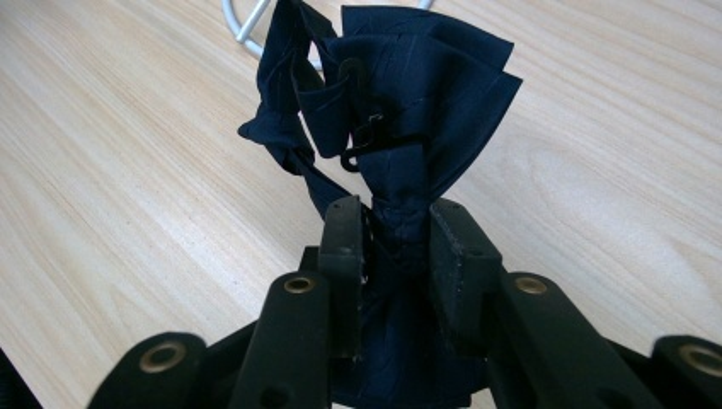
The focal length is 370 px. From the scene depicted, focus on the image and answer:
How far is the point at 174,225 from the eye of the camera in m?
0.202

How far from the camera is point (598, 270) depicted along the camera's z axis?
161 mm

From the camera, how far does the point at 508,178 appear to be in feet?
0.582

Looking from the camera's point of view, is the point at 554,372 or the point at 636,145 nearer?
the point at 554,372

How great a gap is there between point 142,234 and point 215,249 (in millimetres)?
46

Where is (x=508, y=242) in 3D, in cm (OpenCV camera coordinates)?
(6.8, 1.8, 17.0)

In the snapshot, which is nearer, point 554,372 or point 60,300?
point 554,372

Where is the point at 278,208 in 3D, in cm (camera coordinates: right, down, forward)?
(-4.3, 0.2, 19.4)

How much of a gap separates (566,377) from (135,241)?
21.7 centimetres

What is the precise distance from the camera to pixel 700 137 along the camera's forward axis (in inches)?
6.59

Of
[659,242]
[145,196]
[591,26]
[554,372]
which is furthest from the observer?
[145,196]

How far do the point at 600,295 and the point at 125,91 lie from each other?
283mm

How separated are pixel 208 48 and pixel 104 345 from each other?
177 mm

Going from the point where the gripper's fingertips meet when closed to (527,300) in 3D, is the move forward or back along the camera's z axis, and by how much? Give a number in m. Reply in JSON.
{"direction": "back", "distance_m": 0.046}

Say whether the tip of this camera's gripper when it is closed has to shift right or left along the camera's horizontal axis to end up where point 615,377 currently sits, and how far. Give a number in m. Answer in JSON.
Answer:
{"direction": "right", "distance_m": 0.025}

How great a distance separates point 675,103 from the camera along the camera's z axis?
0.567 ft

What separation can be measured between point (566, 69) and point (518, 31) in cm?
3.2

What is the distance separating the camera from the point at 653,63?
0.179 m

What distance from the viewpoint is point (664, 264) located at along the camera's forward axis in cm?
15.8

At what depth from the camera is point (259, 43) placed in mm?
217

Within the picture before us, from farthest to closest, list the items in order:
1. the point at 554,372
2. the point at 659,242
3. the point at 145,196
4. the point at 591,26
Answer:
the point at 145,196, the point at 591,26, the point at 659,242, the point at 554,372

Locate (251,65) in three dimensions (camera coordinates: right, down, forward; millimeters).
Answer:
(-64, -82, 218)

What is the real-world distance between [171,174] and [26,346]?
0.120 metres

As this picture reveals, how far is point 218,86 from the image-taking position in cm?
21.8

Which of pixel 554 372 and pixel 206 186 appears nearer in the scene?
pixel 554 372

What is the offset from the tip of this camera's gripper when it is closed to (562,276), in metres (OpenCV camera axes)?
(0.081, 0.026, 0.051)

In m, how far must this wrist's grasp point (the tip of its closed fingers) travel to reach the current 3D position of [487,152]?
0.093
